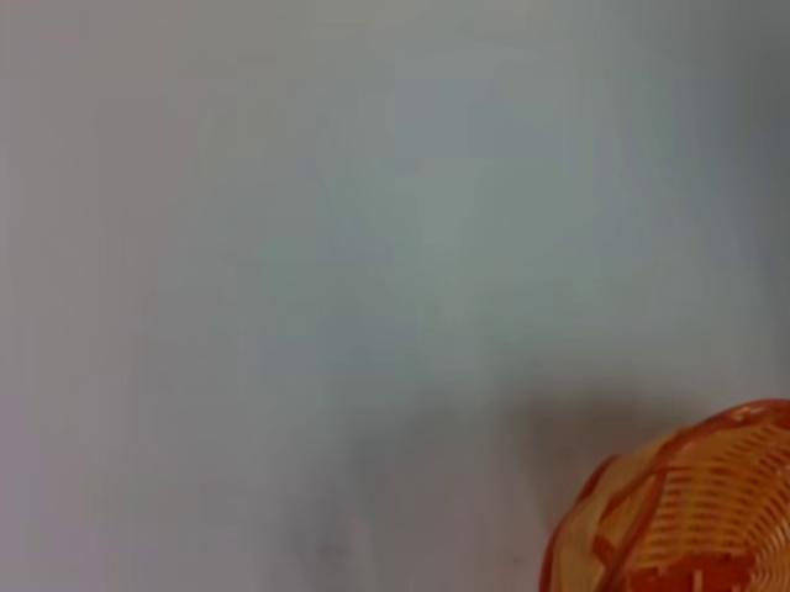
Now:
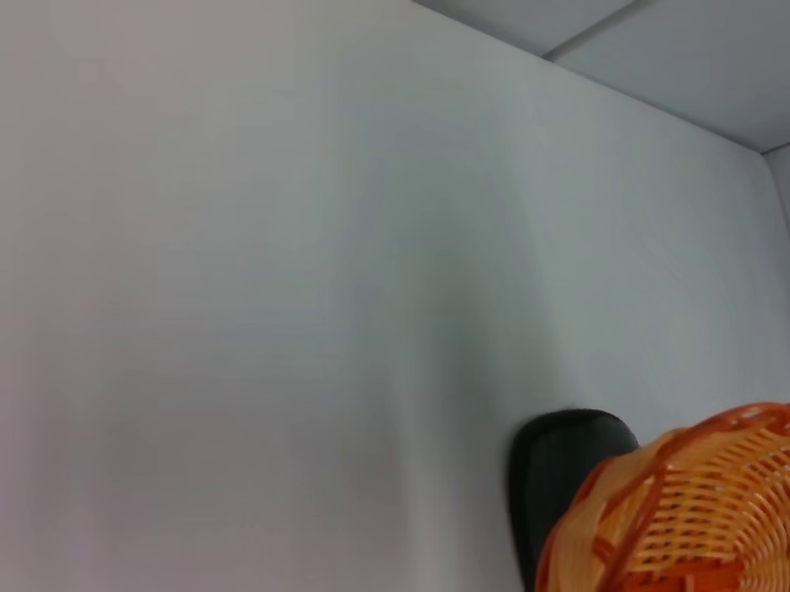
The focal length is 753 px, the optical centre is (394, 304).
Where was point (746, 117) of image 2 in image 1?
out of view
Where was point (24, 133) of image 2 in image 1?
[141, 25]
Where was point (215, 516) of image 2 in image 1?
[400, 395]
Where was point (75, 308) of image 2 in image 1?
[225, 202]
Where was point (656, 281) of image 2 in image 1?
out of view
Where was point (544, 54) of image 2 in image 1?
out of view
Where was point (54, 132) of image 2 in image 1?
[171, 17]
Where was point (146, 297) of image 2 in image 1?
[293, 179]
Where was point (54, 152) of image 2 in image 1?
[175, 39]
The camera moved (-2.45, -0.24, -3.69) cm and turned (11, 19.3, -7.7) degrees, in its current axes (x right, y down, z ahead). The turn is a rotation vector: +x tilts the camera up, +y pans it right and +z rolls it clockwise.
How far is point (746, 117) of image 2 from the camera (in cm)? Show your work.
Match in image 1: out of view, so can't triangulate
Depth by eye ~ 60.0 cm
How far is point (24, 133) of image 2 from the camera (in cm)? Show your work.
Match in image 1: (141, 25)
Lens distortion: small
Corrected for the turn = (141, 25) rotated by (-11, -19.3, 7.7) degrees = (-124, 94)
Shift in x = -124 - 24 = -148 px
Pixels from centre = -124 - 394 = -518 px
Depth = (focal length * move right - pixels from centre * move ahead) / shift = (753 * (-2.45) - (-518) * (-3.69)) / (-148) = (-1844.85 - 1911.42) / (-148) = -3756.27 / (-148) = 25.4 cm
